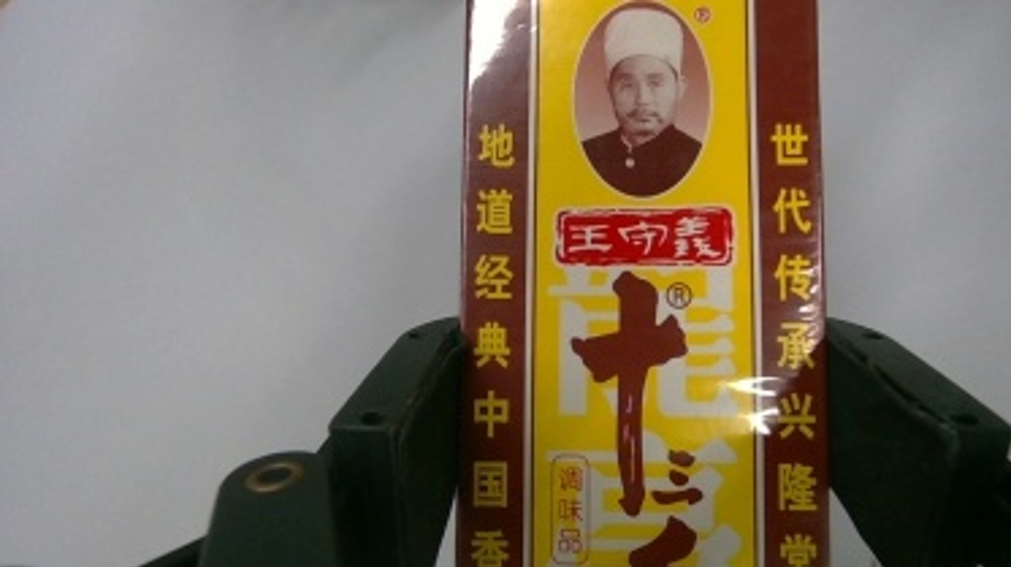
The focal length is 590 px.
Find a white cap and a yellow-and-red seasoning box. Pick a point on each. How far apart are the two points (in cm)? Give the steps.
White cap: pixel (643, 33), depth ≈ 8.7 cm
Yellow-and-red seasoning box: pixel (643, 484), depth ≈ 8.2 cm
Gap across the image ≈ 6.5 cm
Depth gap = 8.7 - 8.2 = 0.5 cm
Total distance = √(gap across the image² + depth gap²) = √(6.5² + 0.5²) = 6.5 cm
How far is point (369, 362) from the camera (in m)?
0.17
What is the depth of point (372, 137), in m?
0.20
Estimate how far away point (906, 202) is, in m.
0.15
